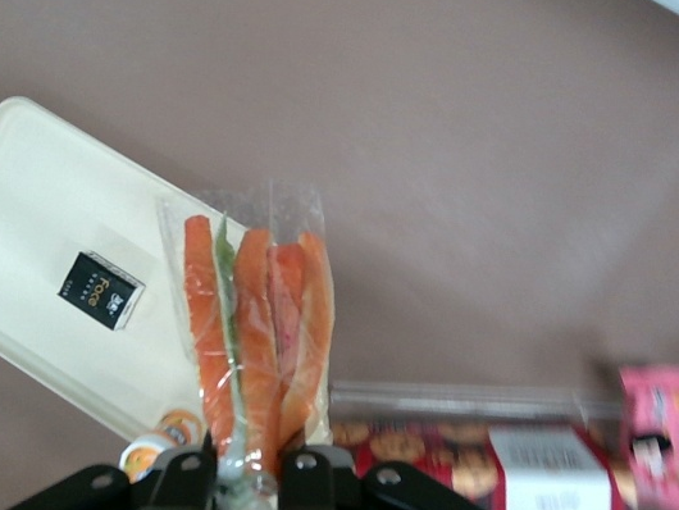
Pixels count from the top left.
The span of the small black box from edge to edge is 2.9 inches.
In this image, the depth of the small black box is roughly 19.8 inches.
